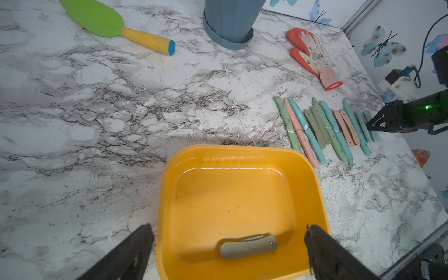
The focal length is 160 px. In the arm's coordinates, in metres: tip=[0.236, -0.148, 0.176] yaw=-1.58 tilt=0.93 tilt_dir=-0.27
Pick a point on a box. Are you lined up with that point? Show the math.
Box: at (230, 189)
Where the gripper would land, going straight down: (190, 222)
Error right in the image ≈ 0.064 m
Error up in the image ≈ 0.050 m
Image right, in the arm's axes = (cos(yaw), sin(yaw)) = (cos(-1.58), sin(-1.58)) = (-0.009, -1.000)
Image up, in the arm's axes = (-sin(yaw), cos(yaw)) = (1.000, -0.009)
Move = error right × image right + error up × image up = 0.064 × (-0.009, -1.000) + 0.050 × (1.000, -0.009) = (0.049, -0.064) m
Goal = tip + move = (0.236, -0.148) + (0.049, -0.064) = (0.285, -0.212) m
Distance to move = √(0.049² + (-0.064)²) = 0.081 m
Lined up (within 0.02 m)? 0.081 ≥ 0.02, so no
